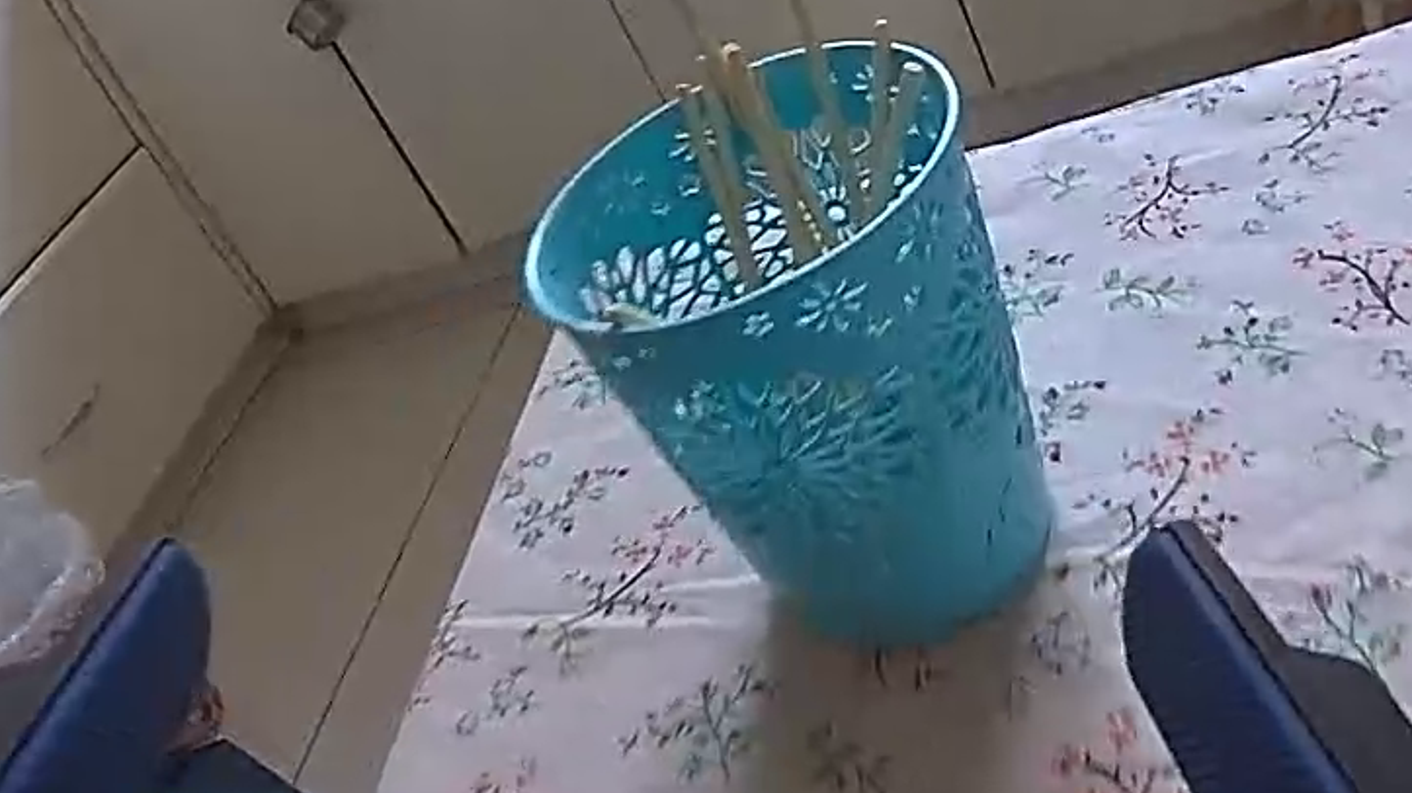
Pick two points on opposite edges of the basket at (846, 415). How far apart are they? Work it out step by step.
Physical size ≈ 10.9 cm
Edge pixels: (632, 410), (1010, 322)
Size in the image = √((1010 - 632)² + (410 - 322)²) = 388 px
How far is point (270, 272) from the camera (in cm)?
173.6
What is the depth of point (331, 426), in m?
1.562
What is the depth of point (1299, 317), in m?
0.394
